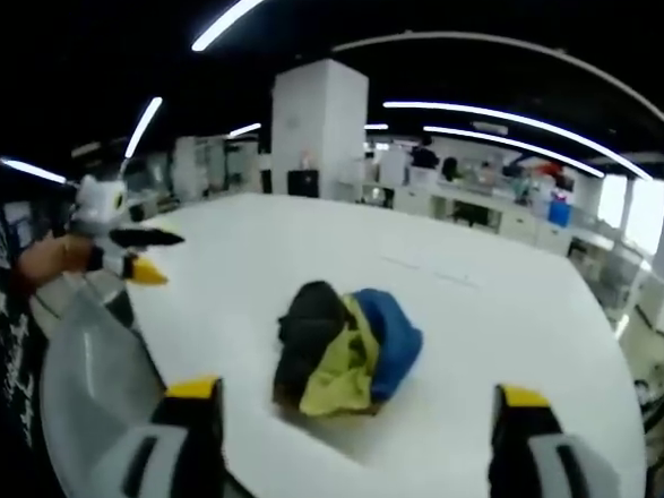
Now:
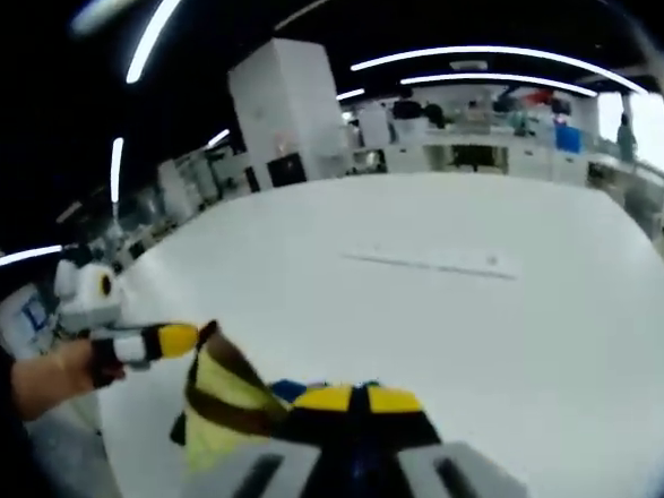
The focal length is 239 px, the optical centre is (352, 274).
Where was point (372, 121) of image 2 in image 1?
[391, 161]
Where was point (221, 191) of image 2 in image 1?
[227, 183]
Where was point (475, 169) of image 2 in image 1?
[471, 224]
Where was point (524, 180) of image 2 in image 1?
[508, 240]
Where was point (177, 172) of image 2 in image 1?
[193, 150]
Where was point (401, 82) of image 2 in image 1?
[423, 128]
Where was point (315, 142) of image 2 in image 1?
[336, 165]
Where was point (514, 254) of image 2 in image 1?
[480, 277]
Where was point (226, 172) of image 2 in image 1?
[238, 167]
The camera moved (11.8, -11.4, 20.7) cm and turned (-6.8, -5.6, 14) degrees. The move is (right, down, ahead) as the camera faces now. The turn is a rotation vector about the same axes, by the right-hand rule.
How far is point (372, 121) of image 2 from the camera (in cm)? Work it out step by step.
In image 1: (391, 161)
Lens distortion: too large to triangulate
Depth by eye ≈ 200.2 cm
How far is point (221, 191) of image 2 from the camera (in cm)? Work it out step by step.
In image 1: (227, 183)
Lens distortion: too large to triangulate
Depth by eye ≈ 534.6 cm
